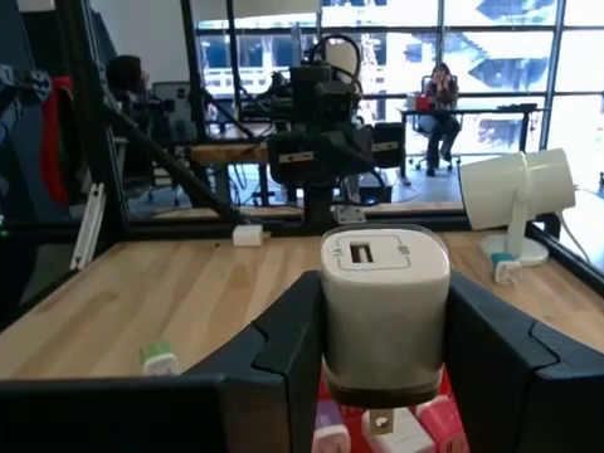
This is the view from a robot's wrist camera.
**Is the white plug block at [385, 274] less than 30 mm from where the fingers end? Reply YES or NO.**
YES

